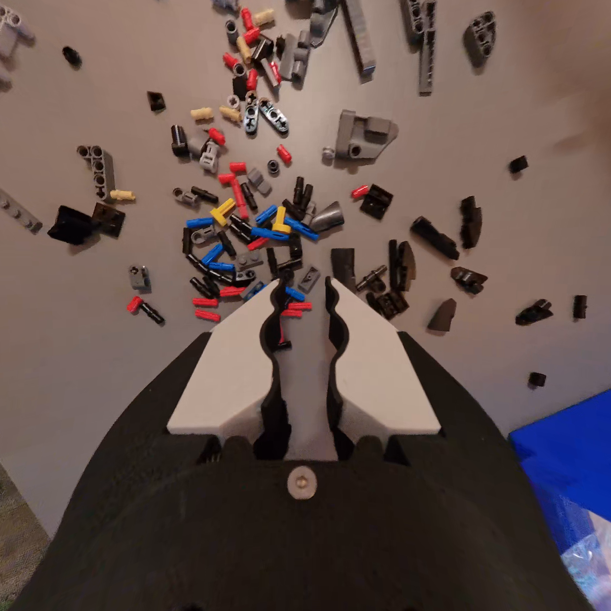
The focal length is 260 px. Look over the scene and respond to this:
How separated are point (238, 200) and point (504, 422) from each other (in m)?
0.240

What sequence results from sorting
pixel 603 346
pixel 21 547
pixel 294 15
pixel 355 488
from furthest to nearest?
pixel 21 547
pixel 603 346
pixel 294 15
pixel 355 488

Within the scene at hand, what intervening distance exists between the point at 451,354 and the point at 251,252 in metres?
0.153

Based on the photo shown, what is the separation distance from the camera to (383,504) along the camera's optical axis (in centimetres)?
4.7

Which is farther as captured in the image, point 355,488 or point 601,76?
point 601,76

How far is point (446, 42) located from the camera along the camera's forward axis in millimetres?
161

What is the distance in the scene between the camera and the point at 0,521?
3.100 feet

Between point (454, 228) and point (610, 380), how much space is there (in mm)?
162

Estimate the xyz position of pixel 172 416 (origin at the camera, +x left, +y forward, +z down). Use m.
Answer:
(0.034, 0.065, 0.028)

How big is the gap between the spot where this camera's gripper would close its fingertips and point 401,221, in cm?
7.7

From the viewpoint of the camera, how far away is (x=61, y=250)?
162 millimetres

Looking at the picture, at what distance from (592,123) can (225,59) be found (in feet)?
0.781

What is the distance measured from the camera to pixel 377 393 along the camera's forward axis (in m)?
0.071

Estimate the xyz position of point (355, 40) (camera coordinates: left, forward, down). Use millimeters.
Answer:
(-30, 152, -157)

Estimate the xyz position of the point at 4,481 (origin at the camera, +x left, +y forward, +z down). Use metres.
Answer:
(1.098, 0.936, 0.643)

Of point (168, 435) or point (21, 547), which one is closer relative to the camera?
point (168, 435)

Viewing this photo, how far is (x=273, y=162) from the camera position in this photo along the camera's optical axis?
158 mm

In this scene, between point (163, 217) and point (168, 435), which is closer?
point (168, 435)

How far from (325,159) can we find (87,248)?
16.1 cm

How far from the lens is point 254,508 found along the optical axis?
46 mm

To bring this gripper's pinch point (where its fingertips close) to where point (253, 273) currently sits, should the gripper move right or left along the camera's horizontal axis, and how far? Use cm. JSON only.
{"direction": "left", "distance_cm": 3.3}

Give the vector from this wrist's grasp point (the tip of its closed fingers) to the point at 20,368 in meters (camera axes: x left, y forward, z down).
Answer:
(0.187, 0.015, 0.056)

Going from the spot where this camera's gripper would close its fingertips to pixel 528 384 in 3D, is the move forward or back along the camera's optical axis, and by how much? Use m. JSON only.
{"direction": "forward", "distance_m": 0.031}

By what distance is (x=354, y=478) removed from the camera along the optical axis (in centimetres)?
5.0

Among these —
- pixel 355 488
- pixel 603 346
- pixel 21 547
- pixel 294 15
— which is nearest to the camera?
pixel 355 488

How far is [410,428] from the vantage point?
0.063m

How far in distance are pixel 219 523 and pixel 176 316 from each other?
0.147 metres
